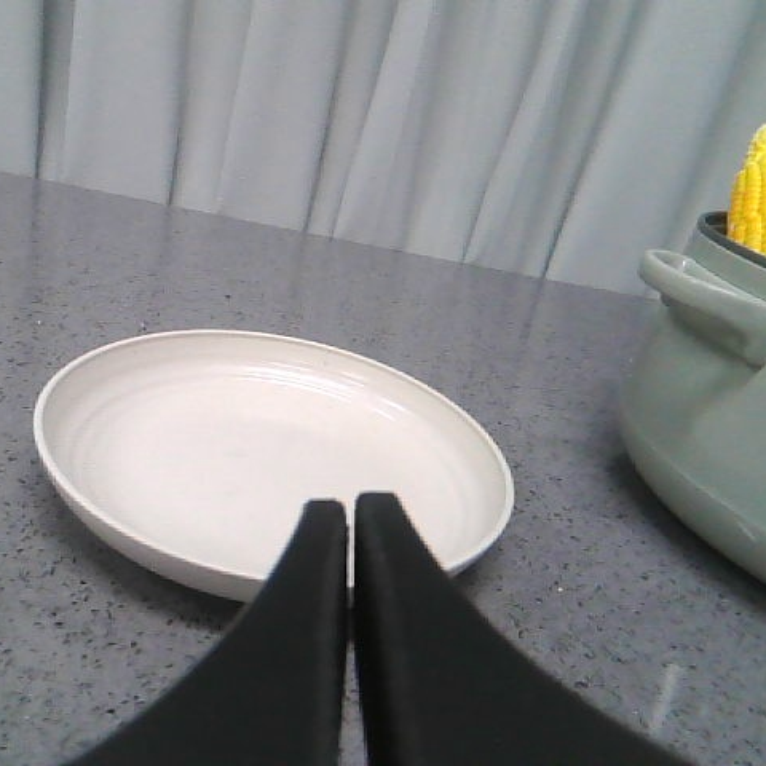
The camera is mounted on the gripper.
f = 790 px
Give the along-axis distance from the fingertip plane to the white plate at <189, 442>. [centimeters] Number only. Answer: 20.7
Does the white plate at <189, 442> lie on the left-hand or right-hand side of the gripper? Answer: left
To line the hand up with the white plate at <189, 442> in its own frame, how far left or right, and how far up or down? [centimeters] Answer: left: 6.5; down: 9.4
